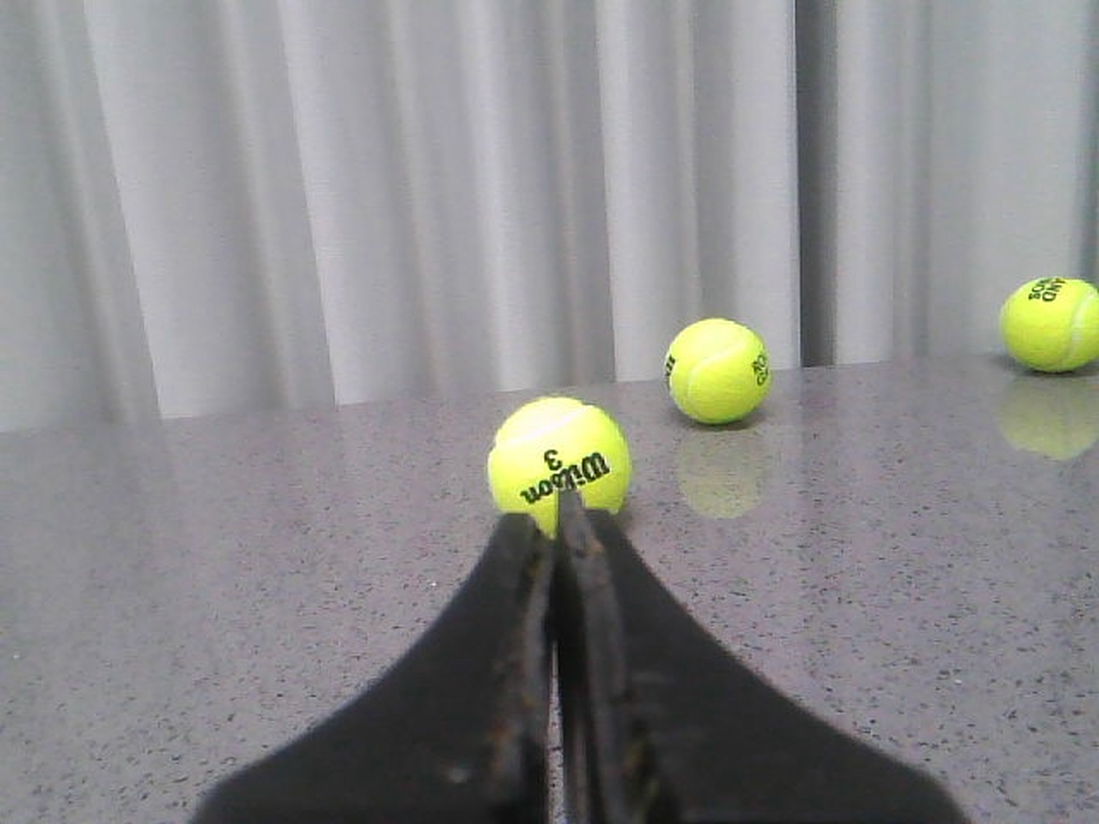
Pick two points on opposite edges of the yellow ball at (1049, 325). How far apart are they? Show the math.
True size ≈ 6.2 cm
Endpoints: (1049, 278), (1049, 371)
Apparent size = 371 - 278 = 93 px
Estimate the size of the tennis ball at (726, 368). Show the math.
True size ≈ 6.2 cm
Endpoints: (667, 379), (767, 362)
Apparent size = √((767 - 667)² + (379 - 362)²) = 101 px
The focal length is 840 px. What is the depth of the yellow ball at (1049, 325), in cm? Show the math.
Depth = focal length × true size / apparent size = 840 × 6.2 / 93 = 56.0 cm
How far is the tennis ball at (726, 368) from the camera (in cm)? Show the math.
Depth = focal length × true size / apparent size = 840 × 6.2 / 101 = 51.6 cm
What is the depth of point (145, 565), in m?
0.419
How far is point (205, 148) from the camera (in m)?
0.640
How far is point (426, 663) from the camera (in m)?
0.078
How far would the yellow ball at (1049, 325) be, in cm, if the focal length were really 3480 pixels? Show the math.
Depth = focal length × true size / apparent size = 3480 × 6.2 / 93 = 232.0 cm
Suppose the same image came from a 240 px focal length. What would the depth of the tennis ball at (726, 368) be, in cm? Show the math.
Depth = focal length × true size / apparent size = 240 × 6.2 / 101 = 14.7 cm
